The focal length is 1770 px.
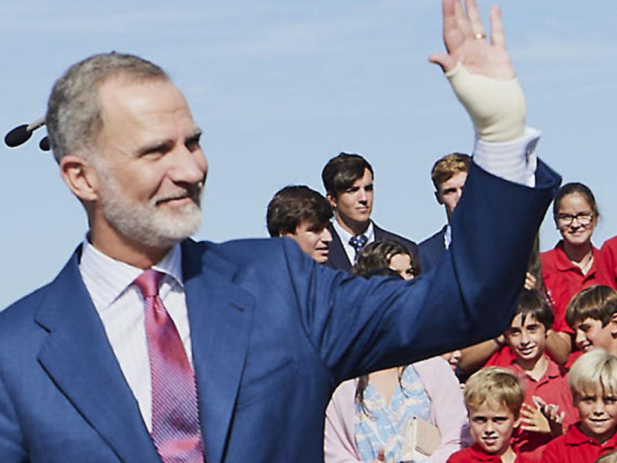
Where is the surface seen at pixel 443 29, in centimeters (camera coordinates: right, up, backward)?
(23, 34, -299)

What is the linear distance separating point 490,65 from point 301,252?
604mm

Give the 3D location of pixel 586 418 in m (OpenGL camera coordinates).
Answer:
(1.12, -0.75, -7.14)

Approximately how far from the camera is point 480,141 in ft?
9.67

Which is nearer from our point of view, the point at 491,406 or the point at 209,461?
the point at 209,461

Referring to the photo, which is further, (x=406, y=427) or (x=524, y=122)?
(x=406, y=427)

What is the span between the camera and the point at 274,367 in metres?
3.20

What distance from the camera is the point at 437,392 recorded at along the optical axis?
24.0ft

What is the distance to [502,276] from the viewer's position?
117 inches

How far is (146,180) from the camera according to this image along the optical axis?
3141 mm

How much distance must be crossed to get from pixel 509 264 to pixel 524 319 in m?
4.75

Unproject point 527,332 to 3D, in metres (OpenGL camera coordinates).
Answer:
(0.95, -0.44, -7.70)

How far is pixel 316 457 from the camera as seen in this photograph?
324 centimetres

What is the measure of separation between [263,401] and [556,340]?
16.6 ft

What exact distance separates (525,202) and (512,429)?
4350 millimetres

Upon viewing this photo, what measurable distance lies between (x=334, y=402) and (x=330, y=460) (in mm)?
232

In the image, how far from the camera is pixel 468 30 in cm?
296

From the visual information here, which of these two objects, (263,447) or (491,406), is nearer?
(263,447)

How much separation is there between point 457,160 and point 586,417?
5.81ft

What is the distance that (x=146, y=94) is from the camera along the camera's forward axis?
3.18 meters

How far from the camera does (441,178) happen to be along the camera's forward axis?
27.9ft
